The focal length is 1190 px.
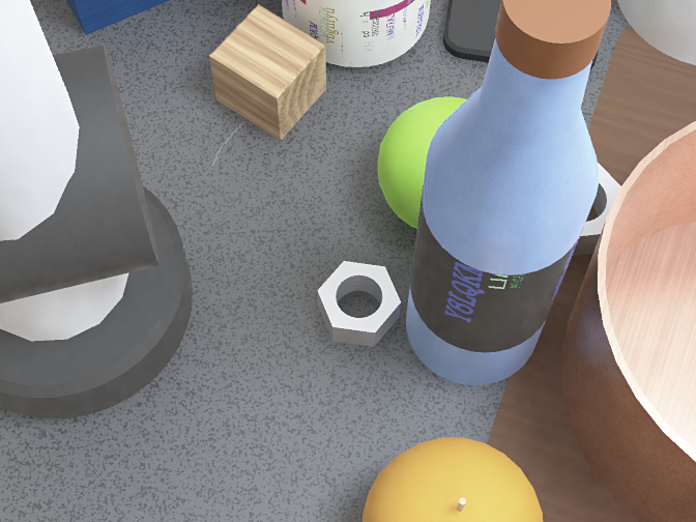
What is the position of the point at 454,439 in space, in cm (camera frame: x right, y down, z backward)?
(4.1, 6.9, -46.1)

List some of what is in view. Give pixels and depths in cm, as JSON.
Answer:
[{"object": "nut", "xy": [364, 282], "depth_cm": 53.2}, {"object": "bottle", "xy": [506, 195], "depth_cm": 38.2}, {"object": "block", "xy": [268, 71], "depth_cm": 54.6}]

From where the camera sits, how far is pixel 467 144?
15.04 inches

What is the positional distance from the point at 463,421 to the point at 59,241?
198mm

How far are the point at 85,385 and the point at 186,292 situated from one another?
0.06 metres

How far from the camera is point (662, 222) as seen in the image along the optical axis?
542 millimetres

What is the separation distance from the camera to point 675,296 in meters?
0.54

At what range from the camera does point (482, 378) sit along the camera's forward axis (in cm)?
51.4

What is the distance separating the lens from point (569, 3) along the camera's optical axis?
0.33 meters

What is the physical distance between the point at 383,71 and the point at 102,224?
0.23 metres

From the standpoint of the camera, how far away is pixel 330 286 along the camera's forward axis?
0.52 m

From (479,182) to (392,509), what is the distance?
0.435 ft

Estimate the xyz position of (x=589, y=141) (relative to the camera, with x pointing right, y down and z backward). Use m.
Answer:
(0.080, -0.040, -0.393)

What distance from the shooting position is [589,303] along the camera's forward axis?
1.490 ft

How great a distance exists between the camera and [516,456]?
508 mm
